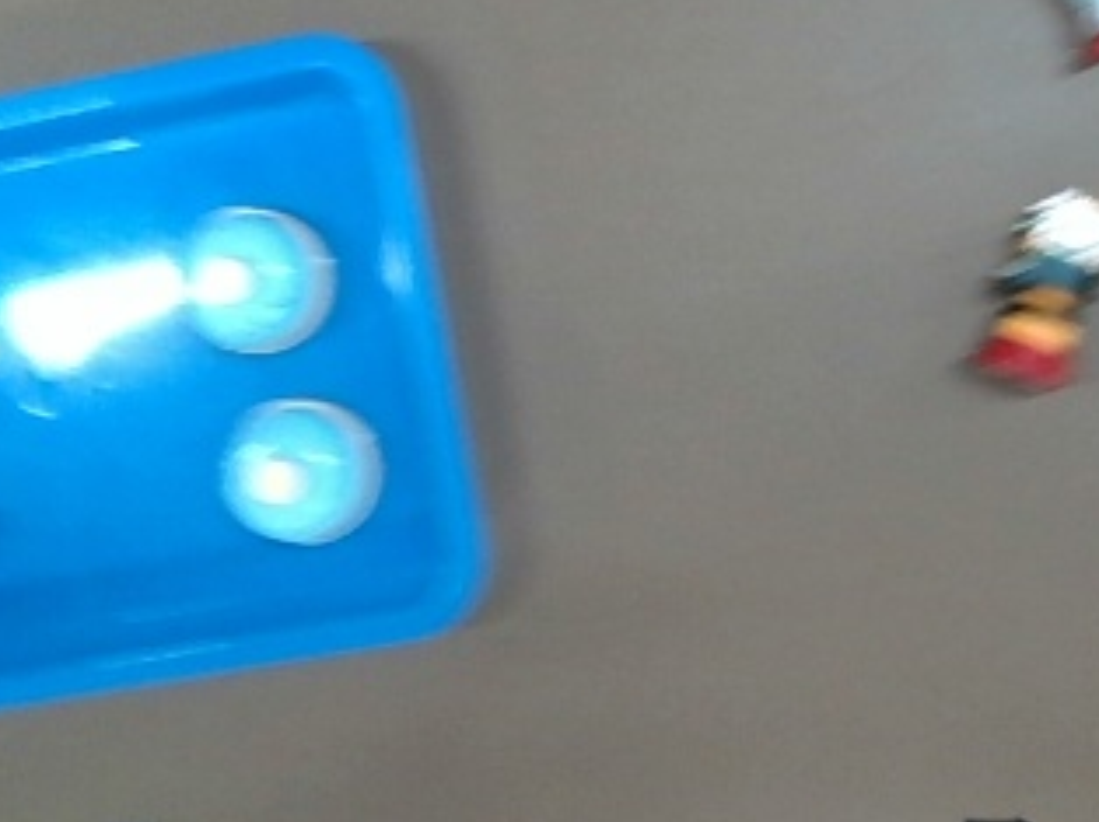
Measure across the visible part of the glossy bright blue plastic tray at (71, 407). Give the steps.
Physical size ≈ 26.1 cm
Edges: (26, 95), (135, 683)
Size in pixels = √((135 − 26)² + (683 − 95)²) = 598 px
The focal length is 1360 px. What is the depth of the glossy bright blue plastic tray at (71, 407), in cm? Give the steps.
Depth = focal length × physical size / size in pixels = 1360 × 26.1 / 598 = 59.4 cm
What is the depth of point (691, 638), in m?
0.607
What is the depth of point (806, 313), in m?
0.595
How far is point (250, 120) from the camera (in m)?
0.604
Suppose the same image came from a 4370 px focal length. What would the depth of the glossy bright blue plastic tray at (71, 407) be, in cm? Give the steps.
Depth = focal length × physical size / size in pixels = 4370 × 26.1 / 598 = 190.7 cm
